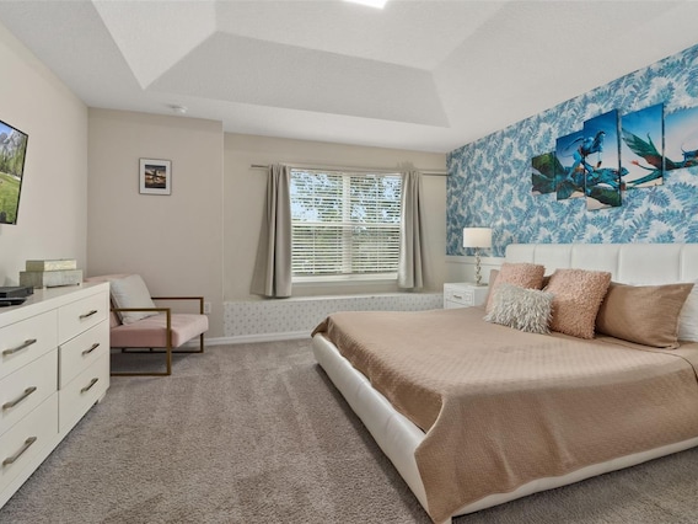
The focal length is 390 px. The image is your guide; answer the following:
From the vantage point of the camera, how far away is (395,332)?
8.83 ft

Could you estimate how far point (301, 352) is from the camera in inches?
157

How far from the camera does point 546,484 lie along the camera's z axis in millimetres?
1587

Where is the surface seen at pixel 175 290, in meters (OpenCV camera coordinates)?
(-1.82, 0.30, 4.15)

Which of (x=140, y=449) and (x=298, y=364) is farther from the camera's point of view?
(x=298, y=364)

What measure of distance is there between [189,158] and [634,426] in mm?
4278

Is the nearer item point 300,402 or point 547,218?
point 300,402

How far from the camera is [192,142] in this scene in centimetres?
415

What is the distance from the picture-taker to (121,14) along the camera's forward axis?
2.57 m

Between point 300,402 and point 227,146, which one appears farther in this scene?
point 227,146

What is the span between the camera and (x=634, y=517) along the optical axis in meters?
1.49

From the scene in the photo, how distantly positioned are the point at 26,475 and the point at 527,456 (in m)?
2.16

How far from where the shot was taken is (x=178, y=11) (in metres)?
2.70

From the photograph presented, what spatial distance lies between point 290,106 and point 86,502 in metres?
3.25

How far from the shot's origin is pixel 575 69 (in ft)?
9.64

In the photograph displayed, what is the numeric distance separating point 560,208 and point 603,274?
1.20 m

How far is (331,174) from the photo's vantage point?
504cm

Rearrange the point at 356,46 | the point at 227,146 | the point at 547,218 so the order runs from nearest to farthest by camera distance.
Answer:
the point at 356,46 < the point at 547,218 < the point at 227,146

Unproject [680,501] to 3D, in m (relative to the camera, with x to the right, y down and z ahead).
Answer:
(1.41, 1.02, 1.57)

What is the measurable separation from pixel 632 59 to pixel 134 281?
4.52 metres

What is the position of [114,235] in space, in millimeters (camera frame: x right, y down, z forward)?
(-2339, -264, 3972)

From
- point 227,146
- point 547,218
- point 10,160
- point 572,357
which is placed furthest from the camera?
point 227,146

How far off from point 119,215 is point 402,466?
3.69 metres
